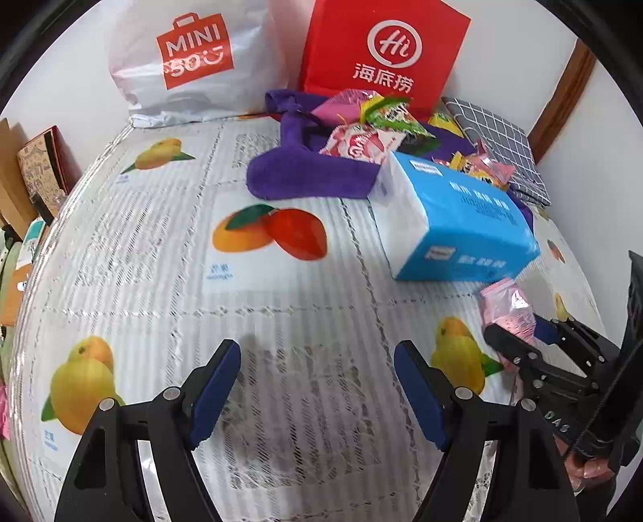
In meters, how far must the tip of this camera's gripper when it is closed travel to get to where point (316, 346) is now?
0.006

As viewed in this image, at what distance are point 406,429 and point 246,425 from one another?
0.284 ft

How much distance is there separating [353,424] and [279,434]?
3.9cm

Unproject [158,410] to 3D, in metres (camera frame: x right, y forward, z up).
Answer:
(-0.050, 0.059, -0.042)

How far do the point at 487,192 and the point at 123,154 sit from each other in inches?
15.61

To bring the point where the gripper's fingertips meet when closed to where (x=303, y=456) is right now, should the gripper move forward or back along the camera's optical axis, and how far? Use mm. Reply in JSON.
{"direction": "back", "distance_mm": 31}

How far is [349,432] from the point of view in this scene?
0.11 meters

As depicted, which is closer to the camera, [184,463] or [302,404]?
[184,463]

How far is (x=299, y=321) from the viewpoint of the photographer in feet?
0.47

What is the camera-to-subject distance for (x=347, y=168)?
18.8cm

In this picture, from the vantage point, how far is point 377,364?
0.14m

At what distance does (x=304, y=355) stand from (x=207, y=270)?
3.15 inches

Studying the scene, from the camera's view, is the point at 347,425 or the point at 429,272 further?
the point at 429,272

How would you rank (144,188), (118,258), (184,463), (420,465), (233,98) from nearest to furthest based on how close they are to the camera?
(184,463), (420,465), (118,258), (144,188), (233,98)

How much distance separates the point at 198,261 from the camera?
14.9 centimetres

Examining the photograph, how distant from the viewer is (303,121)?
0.740 ft

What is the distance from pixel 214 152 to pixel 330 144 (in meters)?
0.12

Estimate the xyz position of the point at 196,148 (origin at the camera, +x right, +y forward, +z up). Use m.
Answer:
(-0.132, 0.221, 0.143)

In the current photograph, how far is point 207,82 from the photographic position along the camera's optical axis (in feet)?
0.69

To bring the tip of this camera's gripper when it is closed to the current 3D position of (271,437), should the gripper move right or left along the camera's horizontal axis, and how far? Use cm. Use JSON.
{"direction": "left", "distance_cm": 2.2}

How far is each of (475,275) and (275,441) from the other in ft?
0.63

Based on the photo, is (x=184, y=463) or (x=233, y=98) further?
(x=233, y=98)

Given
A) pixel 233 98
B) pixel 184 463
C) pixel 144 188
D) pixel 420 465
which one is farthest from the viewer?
pixel 233 98

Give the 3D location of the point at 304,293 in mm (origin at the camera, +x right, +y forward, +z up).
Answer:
(-7, 153, -9)

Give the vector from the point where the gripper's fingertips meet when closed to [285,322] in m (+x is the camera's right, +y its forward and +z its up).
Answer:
(-0.018, 0.009, 0.010)

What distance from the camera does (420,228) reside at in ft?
0.46

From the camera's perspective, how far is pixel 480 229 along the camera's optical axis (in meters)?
0.14
